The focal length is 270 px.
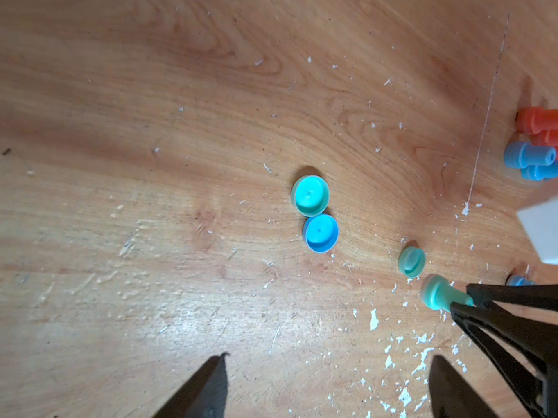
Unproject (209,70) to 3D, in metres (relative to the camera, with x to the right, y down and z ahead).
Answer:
(-0.036, -0.071, 0.161)

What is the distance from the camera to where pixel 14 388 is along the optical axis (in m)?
0.163

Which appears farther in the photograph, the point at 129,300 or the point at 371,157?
the point at 371,157

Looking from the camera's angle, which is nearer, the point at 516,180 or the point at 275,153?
the point at 275,153

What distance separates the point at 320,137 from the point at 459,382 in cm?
15.3

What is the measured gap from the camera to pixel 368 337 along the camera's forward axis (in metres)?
0.238

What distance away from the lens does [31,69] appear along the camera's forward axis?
0.141 meters

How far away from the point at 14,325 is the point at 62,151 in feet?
0.274

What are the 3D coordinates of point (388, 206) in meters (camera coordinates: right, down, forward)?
(0.093, -0.002, 0.219)

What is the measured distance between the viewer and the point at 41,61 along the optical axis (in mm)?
142

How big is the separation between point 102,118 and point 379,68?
0.172 m

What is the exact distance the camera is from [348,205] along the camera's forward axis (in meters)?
0.206

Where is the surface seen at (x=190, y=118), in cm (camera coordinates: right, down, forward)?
(-4.7, -4.7, 16.3)

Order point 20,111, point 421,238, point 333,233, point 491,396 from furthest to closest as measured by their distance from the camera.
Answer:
point 491,396, point 421,238, point 333,233, point 20,111

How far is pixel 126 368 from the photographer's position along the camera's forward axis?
0.178 meters

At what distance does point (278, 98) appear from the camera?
0.175 m

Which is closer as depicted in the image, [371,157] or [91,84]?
[91,84]

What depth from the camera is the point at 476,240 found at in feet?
0.872

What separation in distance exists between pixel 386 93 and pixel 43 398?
0.889 feet

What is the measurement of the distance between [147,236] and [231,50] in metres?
0.108

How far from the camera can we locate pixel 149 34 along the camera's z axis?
15.1 centimetres

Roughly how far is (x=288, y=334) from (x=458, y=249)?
0.191 meters

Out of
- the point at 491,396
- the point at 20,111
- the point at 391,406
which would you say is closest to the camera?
the point at 20,111
